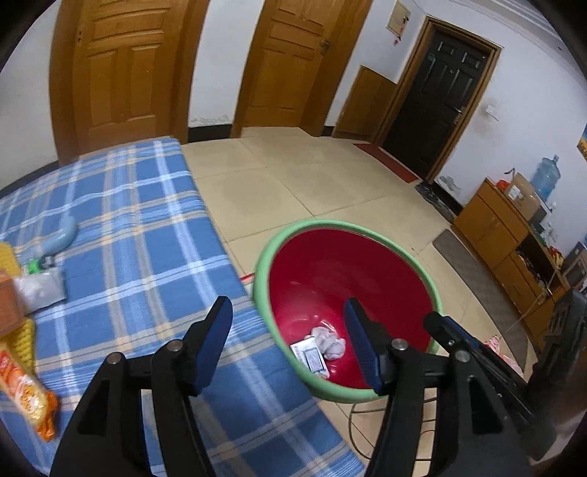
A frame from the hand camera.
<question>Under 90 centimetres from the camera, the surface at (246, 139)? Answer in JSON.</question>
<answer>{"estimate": false}</answer>
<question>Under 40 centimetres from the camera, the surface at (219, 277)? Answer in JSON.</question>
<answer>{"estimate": true}</answer>
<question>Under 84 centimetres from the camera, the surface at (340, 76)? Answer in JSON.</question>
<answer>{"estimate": false}</answer>
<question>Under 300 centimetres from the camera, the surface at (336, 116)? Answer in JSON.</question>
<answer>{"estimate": true}</answer>
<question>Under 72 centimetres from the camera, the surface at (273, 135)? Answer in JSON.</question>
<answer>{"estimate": false}</answer>
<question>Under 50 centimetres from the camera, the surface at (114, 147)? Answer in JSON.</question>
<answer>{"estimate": false}</answer>
